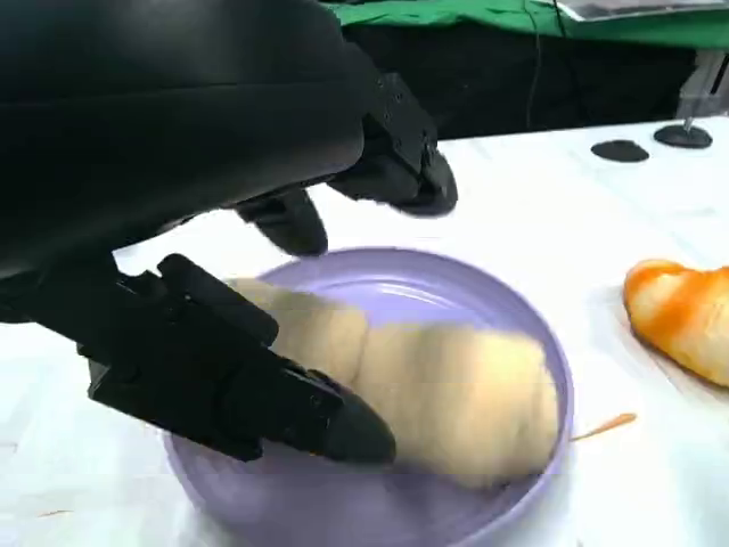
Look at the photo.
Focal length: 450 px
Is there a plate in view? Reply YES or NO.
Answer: YES.
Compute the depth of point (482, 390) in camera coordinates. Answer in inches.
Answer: 6.8
